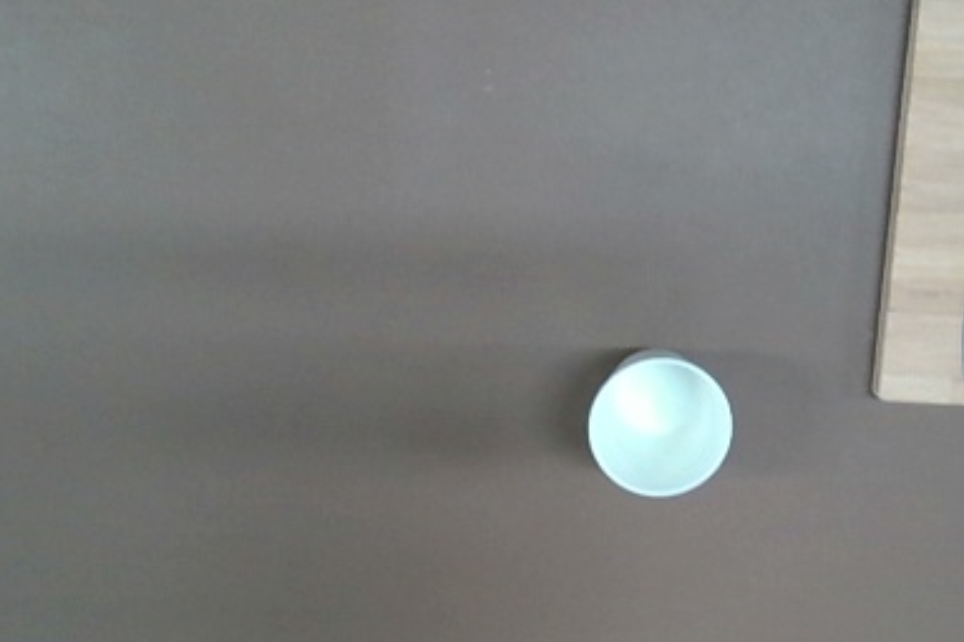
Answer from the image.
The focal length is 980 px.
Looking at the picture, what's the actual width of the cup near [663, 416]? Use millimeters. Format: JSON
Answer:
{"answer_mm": 77}
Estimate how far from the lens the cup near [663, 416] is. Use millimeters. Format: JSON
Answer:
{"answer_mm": 552}
